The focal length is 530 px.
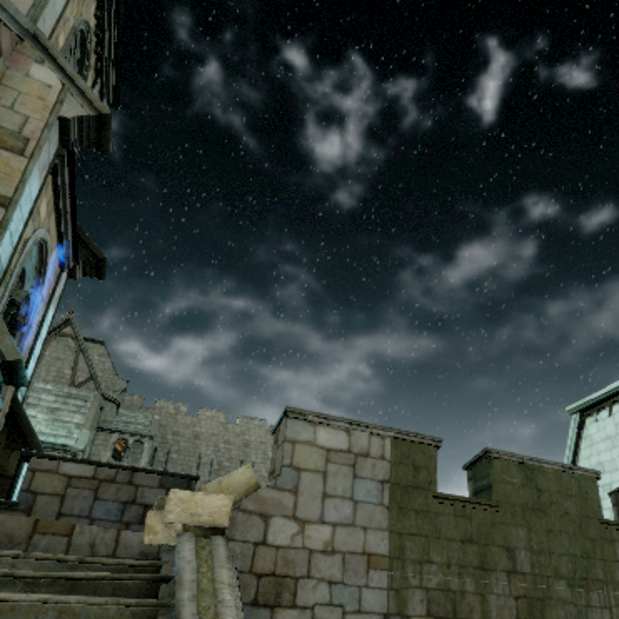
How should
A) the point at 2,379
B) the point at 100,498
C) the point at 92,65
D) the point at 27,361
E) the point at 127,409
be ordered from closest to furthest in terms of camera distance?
the point at 2,379
the point at 100,498
the point at 27,361
the point at 92,65
the point at 127,409

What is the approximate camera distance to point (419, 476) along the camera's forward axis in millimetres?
7105

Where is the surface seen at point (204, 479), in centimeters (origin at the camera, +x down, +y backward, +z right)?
(1330, -4101, -779)

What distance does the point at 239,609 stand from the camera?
485cm

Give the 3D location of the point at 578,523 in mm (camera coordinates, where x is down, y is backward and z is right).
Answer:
(3383, -7525, 4251)

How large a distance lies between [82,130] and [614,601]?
38.5ft

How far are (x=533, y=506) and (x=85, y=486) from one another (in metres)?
7.19

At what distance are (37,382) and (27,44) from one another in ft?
106

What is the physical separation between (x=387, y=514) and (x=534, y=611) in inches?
101

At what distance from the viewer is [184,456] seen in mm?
41536

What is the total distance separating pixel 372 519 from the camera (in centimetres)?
656

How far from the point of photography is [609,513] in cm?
1347

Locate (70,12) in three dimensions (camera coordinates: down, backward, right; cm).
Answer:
(-595, -1298, -474)

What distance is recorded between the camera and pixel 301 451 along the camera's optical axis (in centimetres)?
676

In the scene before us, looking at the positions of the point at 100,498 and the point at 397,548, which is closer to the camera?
the point at 397,548

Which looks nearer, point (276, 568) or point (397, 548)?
point (276, 568)

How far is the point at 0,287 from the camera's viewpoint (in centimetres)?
885

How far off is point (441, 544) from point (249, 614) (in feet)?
8.74

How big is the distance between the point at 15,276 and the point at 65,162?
7.62 feet

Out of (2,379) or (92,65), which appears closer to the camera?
(2,379)

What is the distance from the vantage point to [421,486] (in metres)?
7.03

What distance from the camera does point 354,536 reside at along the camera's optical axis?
20.9 feet

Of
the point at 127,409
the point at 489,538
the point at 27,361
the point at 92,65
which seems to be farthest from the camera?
the point at 127,409
